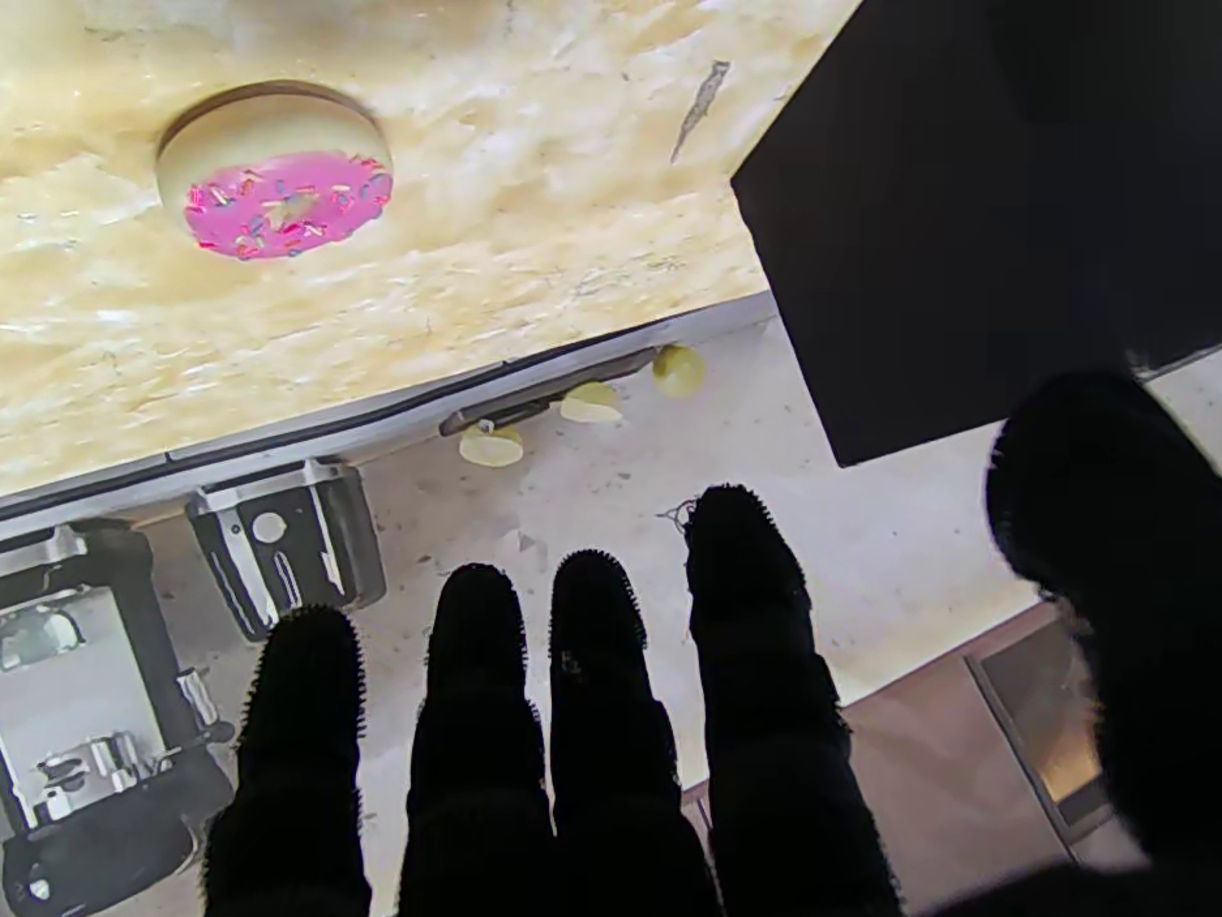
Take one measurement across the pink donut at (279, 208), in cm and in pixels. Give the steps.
Real span: about 5.5 cm
Opposite edges: (190, 228), (392, 181)
Apparent span = sqrt((392 - 190)^2 + (228 - 181)^2) = 207 px
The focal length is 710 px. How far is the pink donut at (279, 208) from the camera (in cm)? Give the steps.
Distance from the camera = focal length * real span / apparent span = 710 * 5.5 / 207 = 18.9 cm
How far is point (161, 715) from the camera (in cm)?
42.7
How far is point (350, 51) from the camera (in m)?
0.18
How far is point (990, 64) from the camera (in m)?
0.20
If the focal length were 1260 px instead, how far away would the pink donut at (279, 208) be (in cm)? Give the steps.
Distance from the camera = focal length * real span / apparent span = 1260 * 5.5 / 207 = 33.5 cm
